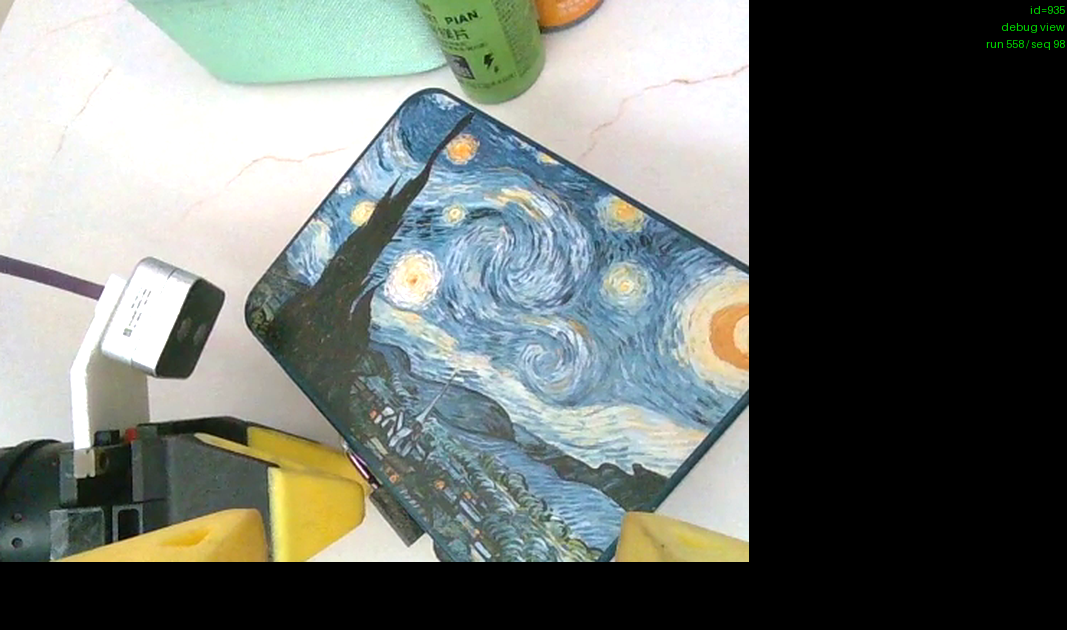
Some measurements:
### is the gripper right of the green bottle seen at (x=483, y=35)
No.

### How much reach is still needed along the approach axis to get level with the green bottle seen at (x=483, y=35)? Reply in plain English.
Around 9.0 inches to go.

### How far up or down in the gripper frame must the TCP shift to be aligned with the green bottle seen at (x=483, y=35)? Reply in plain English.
Offset is 3.2 inches up.

